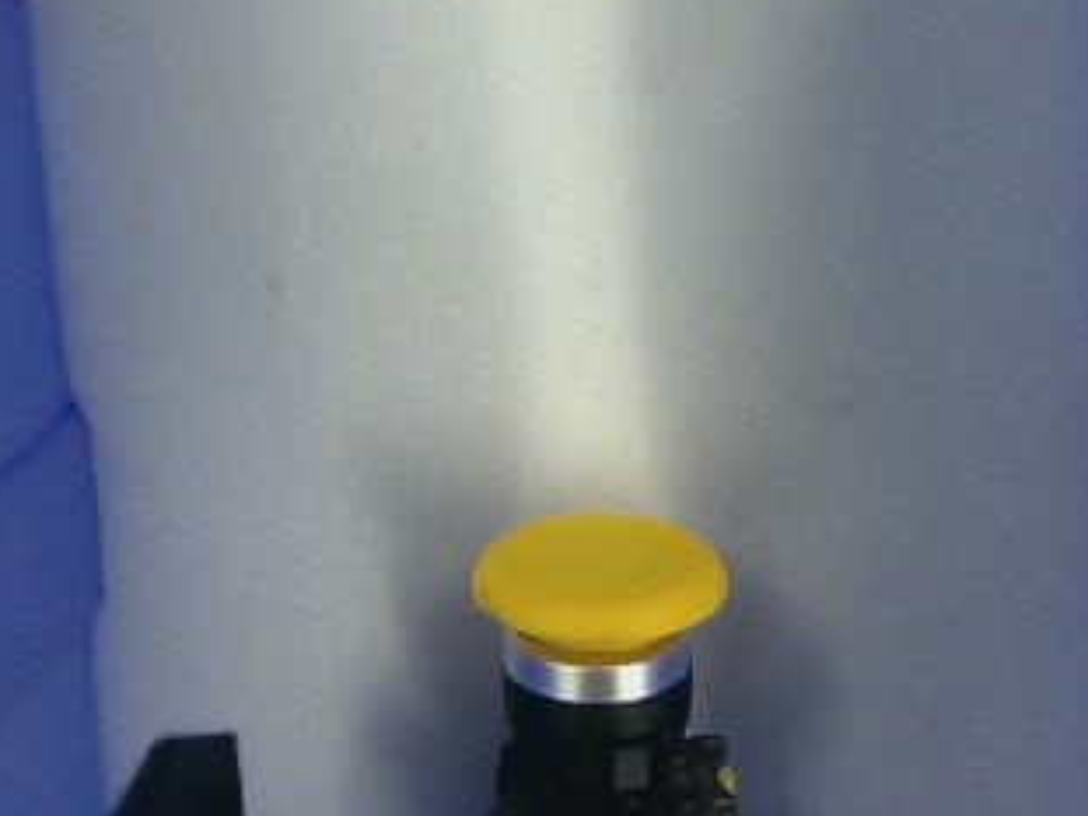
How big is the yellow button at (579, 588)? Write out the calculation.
True size: about 3.8 cm
Edge pixels: (474, 588), (725, 588)
Size in the image = 725 - 474 = 251 px
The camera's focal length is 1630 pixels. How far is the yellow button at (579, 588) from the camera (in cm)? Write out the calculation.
Distance = focal length * true size / size in the image = 1630 * 3.8 / 251 = 24.7 cm
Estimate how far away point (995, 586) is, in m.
0.272
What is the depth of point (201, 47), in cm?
25.8
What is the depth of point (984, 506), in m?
0.271
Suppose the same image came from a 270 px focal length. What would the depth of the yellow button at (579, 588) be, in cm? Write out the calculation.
Distance = focal length * true size / size in the image = 270 * 3.8 / 251 = 4.1 cm
